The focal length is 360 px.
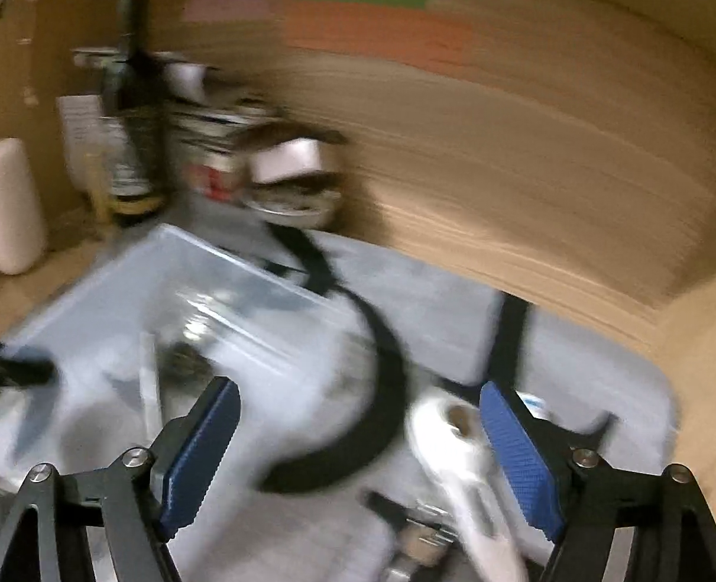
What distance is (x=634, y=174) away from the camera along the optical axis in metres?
0.28

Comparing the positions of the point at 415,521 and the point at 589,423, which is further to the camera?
the point at 589,423

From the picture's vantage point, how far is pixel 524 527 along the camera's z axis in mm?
190

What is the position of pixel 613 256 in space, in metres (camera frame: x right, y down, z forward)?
(0.287, -0.038, 0.336)

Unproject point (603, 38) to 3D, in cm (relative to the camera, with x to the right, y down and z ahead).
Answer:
(23.1, -23.7, 22.1)

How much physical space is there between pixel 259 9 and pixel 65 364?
0.43 meters

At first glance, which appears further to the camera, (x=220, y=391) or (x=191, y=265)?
(x=191, y=265)

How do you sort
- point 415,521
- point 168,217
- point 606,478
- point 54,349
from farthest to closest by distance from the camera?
1. point 168,217
2. point 54,349
3. point 415,521
4. point 606,478

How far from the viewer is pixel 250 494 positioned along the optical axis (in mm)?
191

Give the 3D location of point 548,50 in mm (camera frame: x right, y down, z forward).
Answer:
(181, -228, 256)

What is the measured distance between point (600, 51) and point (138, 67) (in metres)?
0.44

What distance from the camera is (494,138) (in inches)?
13.14

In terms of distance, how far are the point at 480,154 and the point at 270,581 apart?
40.4cm

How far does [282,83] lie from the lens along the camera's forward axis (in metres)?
0.39

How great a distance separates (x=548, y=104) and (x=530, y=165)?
0.07 m

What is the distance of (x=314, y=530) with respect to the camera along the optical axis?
0.18 metres

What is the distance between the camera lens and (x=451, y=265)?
43.2 centimetres

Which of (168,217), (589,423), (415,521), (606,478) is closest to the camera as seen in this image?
(606,478)

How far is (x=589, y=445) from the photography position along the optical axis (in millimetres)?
240

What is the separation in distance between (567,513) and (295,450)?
194 mm

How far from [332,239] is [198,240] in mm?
162

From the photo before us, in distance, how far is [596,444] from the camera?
24.1 centimetres
